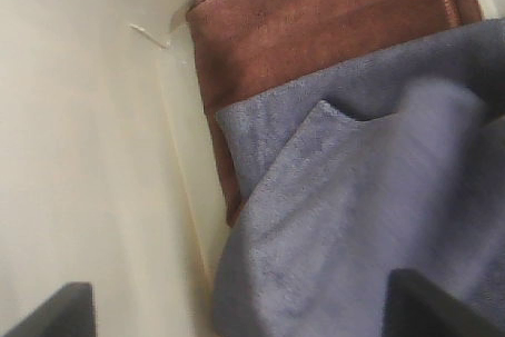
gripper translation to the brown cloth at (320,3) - 2.3 in to the right, 1.9 in up, 9.8 in forward
